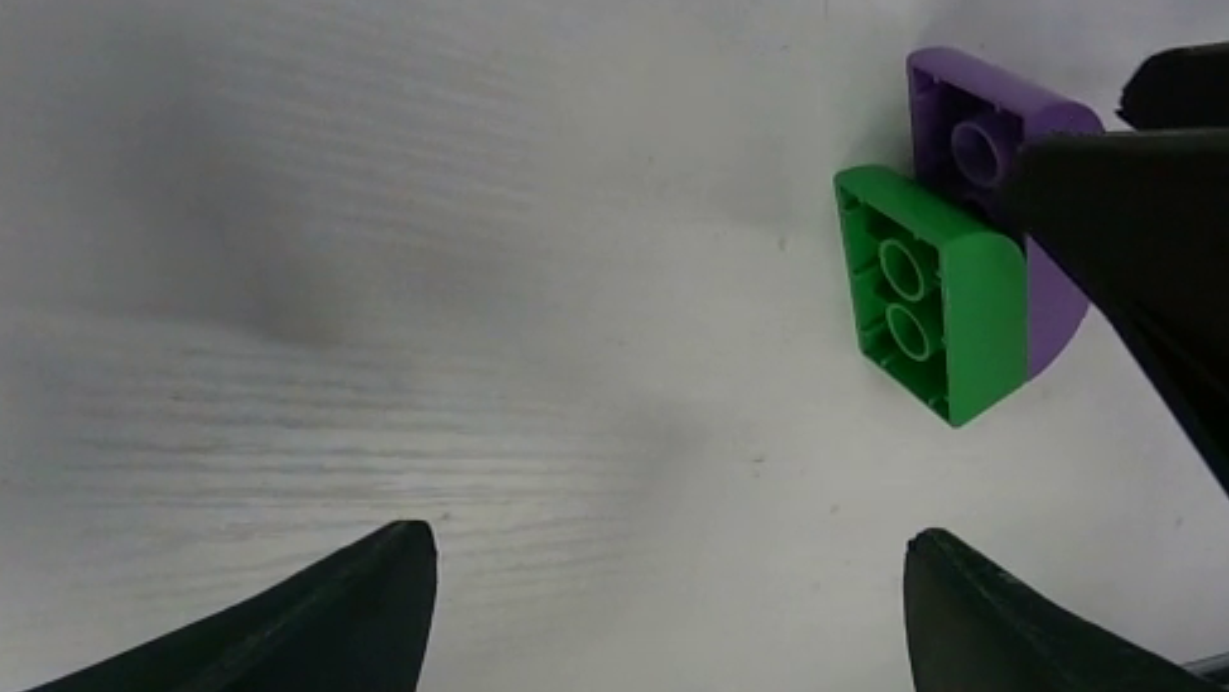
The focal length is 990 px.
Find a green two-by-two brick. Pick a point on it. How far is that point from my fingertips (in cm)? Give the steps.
Where the fingertips would meet: at (663, 547), depth: about 14.9 cm
Green two-by-two brick: at (937, 279), depth: about 18.0 cm
Forward = object depth - fingertip depth = 18.0 - 14.9 = 3.1 cm
Right of the fingertips: about 4.9 cm
Down from the fingertips: about -4.5 cm
Total distance = sqrt(forward^2 + right^2 + down^2) = sqrt(3.1^2 + 4.9^2 + (-4.5)^2) = 7.3 cm
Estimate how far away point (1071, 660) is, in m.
0.092
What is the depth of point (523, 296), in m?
0.167
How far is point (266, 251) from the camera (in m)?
0.140
